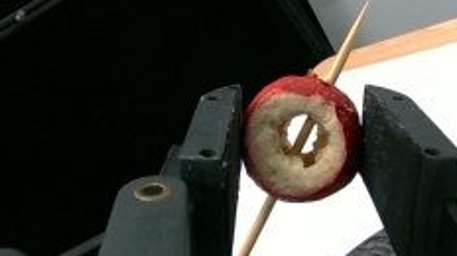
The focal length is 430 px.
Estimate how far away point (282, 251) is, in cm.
30.4
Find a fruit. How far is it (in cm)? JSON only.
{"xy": [300, 178], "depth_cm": 10.1}
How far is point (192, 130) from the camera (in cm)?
8.4
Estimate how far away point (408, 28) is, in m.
1.607
